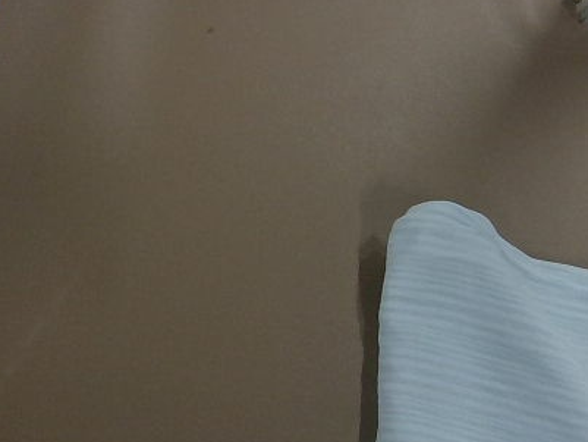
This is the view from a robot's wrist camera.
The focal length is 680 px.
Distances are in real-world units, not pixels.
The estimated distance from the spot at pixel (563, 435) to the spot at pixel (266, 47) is 26 cm.
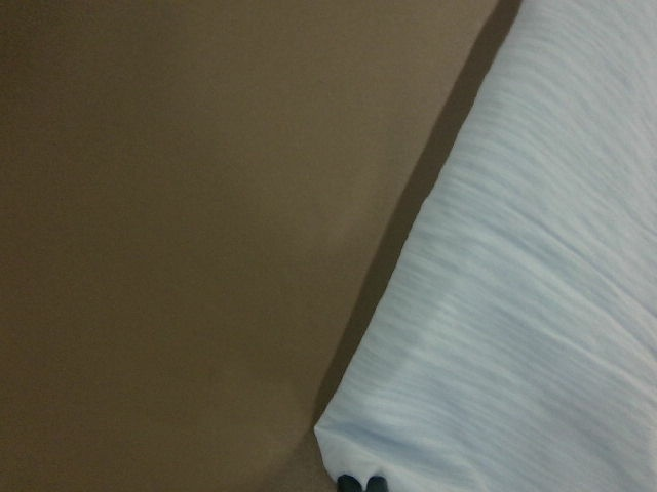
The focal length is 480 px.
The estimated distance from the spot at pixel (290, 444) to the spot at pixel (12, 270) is 10 cm.
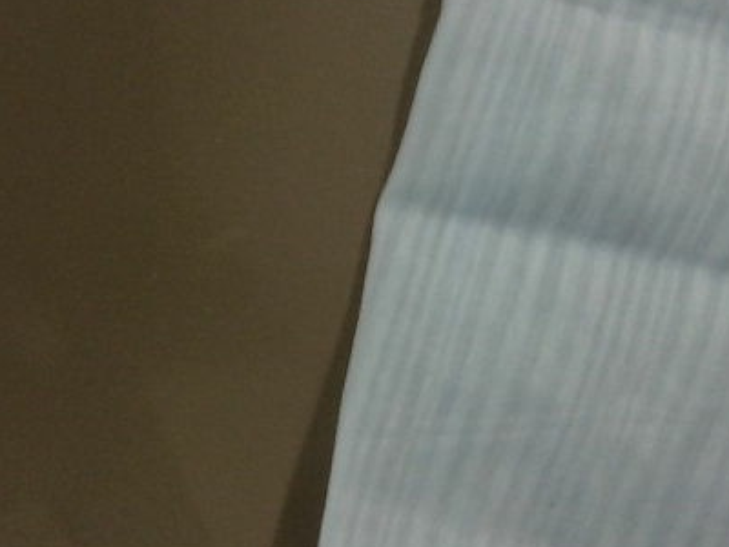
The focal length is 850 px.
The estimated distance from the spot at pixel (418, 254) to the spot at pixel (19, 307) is 7 cm.
